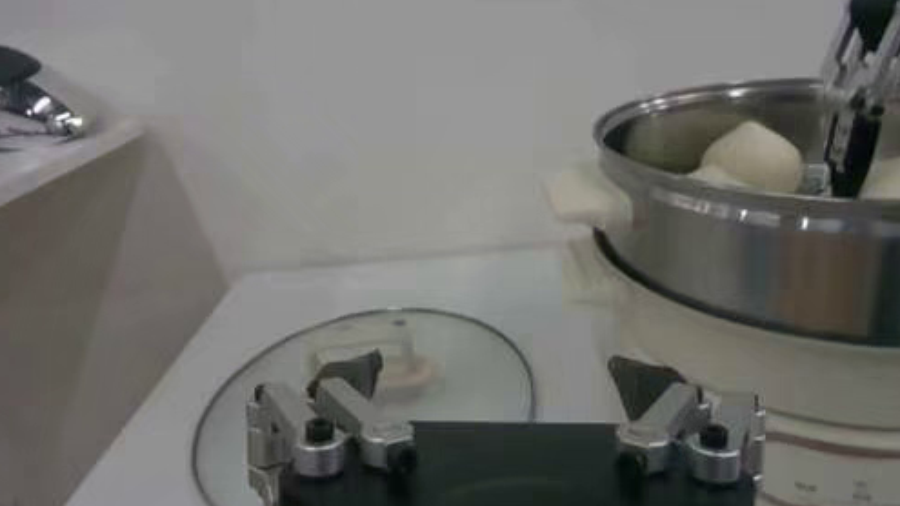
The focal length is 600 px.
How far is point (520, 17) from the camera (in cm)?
64.2
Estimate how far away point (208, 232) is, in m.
0.747
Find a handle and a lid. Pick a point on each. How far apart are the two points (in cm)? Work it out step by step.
Handle: at (590, 201), depth ≈ 36.1 cm
Lid: at (457, 374), depth ≈ 52.5 cm
Gap across the image ≈ 16.9 cm
Depth gap = 52.5 − 36.1 = 16.4 cm
Distance = √(gap across the image² + depth gap²) = √(16.9² + 16.4²) = 23.5 cm
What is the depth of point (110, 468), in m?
0.462
